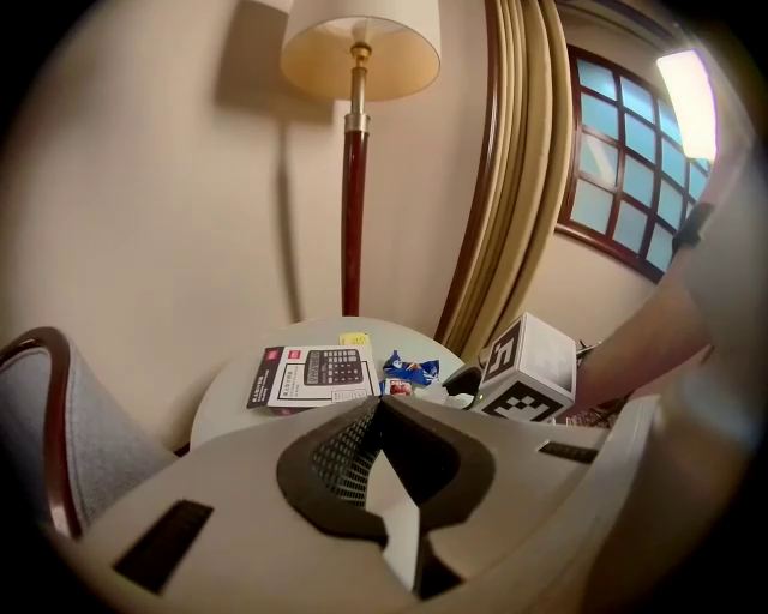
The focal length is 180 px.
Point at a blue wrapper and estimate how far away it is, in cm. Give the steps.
Pixel: (423, 374)
Endpoints: (385, 362), (438, 374)
Size in the image = √((438 − 385)² + (374 − 362)²) = 54 px
Real size ≈ 9.8 cm
Depth = focal length × real size ÷ size in the image = 180 × 9.8 ÷ 54 = 32.7 cm
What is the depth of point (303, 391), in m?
0.228
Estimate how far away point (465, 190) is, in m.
0.571
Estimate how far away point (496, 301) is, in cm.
66.8
